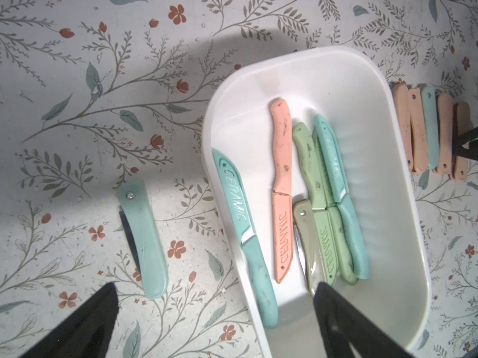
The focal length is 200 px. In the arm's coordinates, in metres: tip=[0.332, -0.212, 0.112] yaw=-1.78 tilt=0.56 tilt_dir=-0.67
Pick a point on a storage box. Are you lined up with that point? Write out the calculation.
Storage box: pixel (378, 185)
Spot straight below the gripper: (187, 239)
Gap right in the picture: about 0.175 m
Gap up in the picture: about 0.046 m
Picture right, in the arm's axes = (cos(yaw), sin(yaw)) = (cos(-1.78), sin(-1.78)) = (-0.208, -0.978)
Picture up, in the arm's axes = (-sin(yaw), cos(yaw)) = (0.978, -0.208)
Move = gap right * picture right + gap up * picture up = 0.175 * (-0.208, -0.978) + 0.046 * (0.978, -0.208) = (0.009, -0.181) m
Goal = tip + move = (0.332, -0.212) + (0.009, -0.181) = (0.341, -0.393) m
Distance to move = sqrt(0.009^2 + (-0.181)^2) = 0.181 m
Lined up (within 0.02 m)? 0.181 >= 0.02, so no
